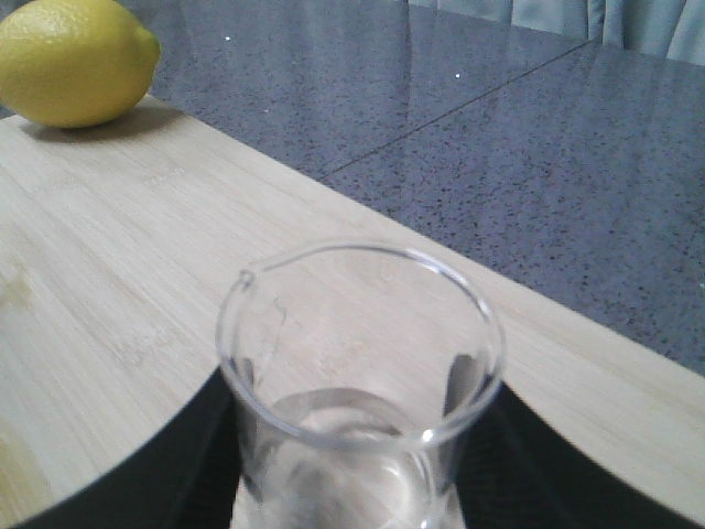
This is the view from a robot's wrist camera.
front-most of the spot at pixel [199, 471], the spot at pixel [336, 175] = the spot at pixel [199, 471]
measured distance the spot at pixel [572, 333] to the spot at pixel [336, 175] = 16 centimetres
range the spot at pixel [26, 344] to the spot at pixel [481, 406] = 15 centimetres
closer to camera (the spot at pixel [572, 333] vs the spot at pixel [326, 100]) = the spot at pixel [572, 333]
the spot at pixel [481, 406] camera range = 9 centimetres
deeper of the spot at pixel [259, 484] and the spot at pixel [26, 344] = the spot at pixel [26, 344]
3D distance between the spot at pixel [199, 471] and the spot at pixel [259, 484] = 3 centimetres
